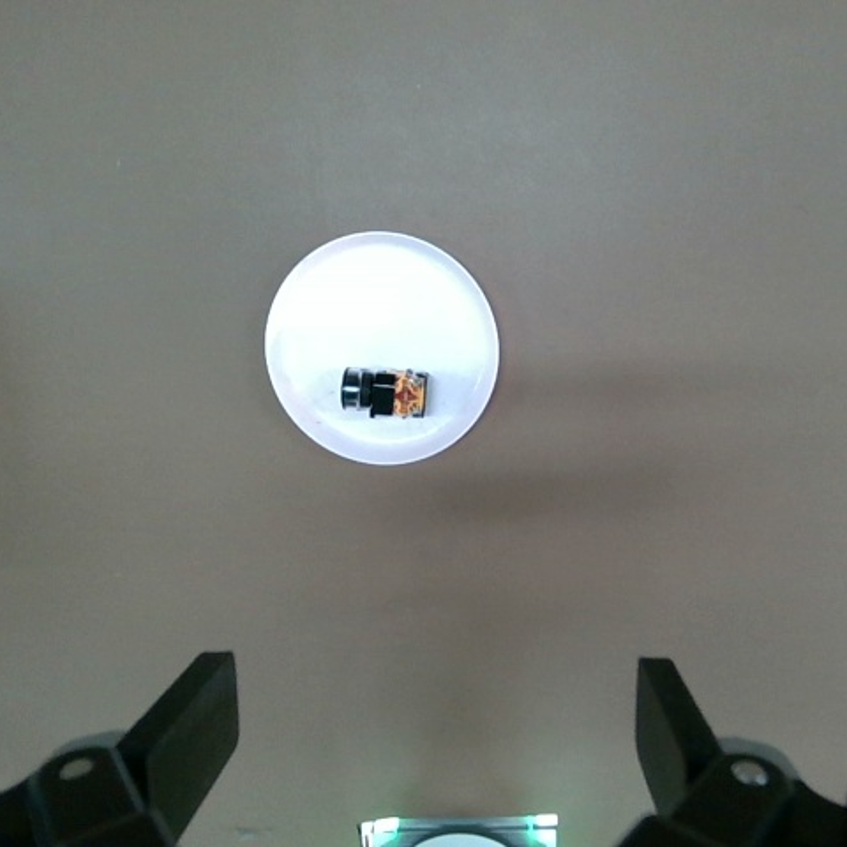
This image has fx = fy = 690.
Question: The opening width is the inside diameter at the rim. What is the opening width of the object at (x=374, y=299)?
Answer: 17 centimetres.

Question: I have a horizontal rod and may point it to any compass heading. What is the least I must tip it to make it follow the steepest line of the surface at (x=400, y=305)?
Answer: 2 degrees.

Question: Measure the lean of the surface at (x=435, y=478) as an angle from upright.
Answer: 90 degrees.

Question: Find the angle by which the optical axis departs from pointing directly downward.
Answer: 15 degrees.

